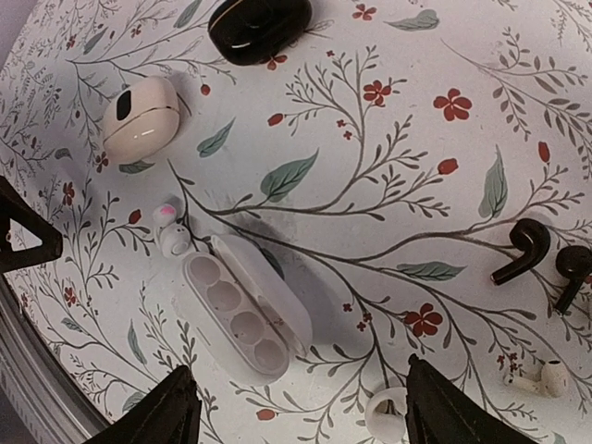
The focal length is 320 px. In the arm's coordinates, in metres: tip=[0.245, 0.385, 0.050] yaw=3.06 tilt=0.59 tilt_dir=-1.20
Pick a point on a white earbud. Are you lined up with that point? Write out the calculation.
White earbud: pixel (169, 233)
Where the gripper would land: (327, 344)
Offset right in the image ≈ -0.072 m
Offset up in the image ≈ 0.051 m
Image right, in the arm's axes = (cos(yaw), sin(yaw)) = (cos(3.06), sin(3.06)) = (-0.997, 0.082)
Image up, in the arm's axes = (-sin(yaw), cos(yaw)) = (-0.082, -0.997)
Move = offset right × image right + offset up × image up = -0.072 × (-0.997, 0.082) + 0.051 × (-0.082, -0.997) = (0.068, -0.057) m
Target = tip + move = (0.245, 0.385) + (0.068, -0.057) = (0.313, 0.328) m
Length of the move = √(0.068² + (-0.057)²) = 0.089 m
Lined up (within 0.02 m)? 0.089 ≥ 0.02, so no
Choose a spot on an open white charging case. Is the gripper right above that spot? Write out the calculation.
Open white charging case: pixel (236, 319)
Where the gripper would land: (327, 344)
Offset right in the image ≈ -0.034 m
Offset up in the image ≈ 0.014 m
Image right, in the arm's axes = (cos(yaw), sin(yaw)) = (cos(3.06), sin(3.06)) = (-0.997, 0.082)
Image up, in the arm's axes = (-sin(yaw), cos(yaw)) = (-0.082, -0.997)
Move = offset right × image right + offset up × image up = -0.034 × (-0.997, 0.082) + 0.014 × (-0.082, -0.997) = (0.033, -0.017) m
Target = tip + move = (0.245, 0.385) + (0.033, -0.017) = (0.278, 0.368) m
Length of the move = √(0.033² + (-0.017)²) = 0.037 m
Lined up (within 0.02 m)? 0.037 ≥ 0.02, so no
